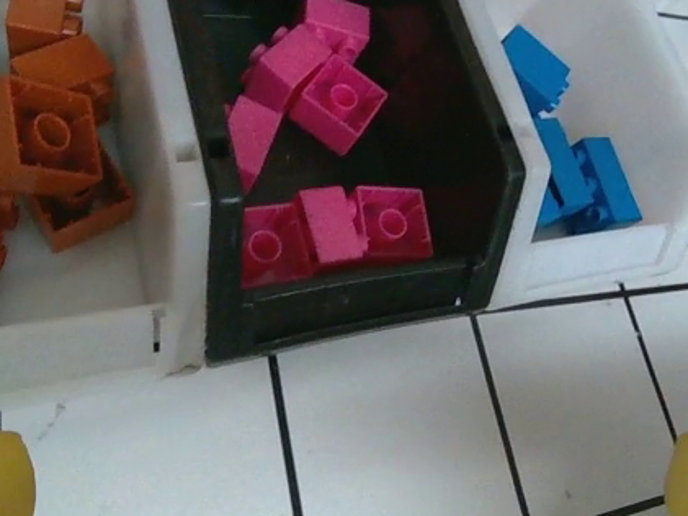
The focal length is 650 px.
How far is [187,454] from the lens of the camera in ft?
0.775

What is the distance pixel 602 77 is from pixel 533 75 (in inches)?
1.58

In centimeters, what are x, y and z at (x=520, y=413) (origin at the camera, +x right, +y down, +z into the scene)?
(8.0, 7.0, 29.6)

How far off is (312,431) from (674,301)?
0.739ft

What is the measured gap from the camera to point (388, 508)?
0.258 meters

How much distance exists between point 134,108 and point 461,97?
0.124 meters

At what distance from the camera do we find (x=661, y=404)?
1.084ft

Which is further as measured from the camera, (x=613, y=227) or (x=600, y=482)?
(x=613, y=227)

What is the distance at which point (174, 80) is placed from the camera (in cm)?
19.7

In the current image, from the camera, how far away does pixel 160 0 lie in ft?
0.679

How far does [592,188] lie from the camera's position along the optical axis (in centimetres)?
32.3

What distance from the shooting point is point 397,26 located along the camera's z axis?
286mm

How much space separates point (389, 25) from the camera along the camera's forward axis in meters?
0.291

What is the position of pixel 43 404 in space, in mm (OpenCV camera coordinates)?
(-104, 50, 224)

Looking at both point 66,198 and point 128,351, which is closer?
point 128,351

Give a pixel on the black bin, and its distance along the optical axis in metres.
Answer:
(193, 79), 0.200 metres

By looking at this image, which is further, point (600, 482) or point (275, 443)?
point (600, 482)

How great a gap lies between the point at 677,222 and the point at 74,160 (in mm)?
267
